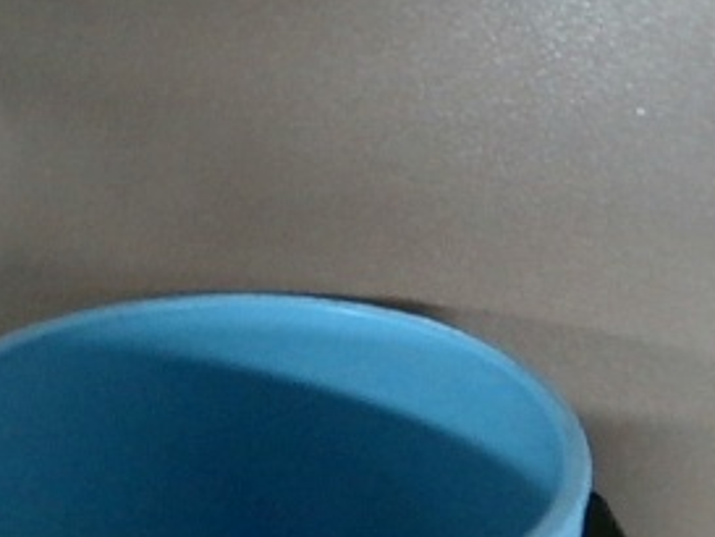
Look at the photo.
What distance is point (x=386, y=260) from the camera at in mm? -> 149 mm.
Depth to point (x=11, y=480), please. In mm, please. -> 138 mm.
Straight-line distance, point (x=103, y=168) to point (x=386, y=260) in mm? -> 43 mm.
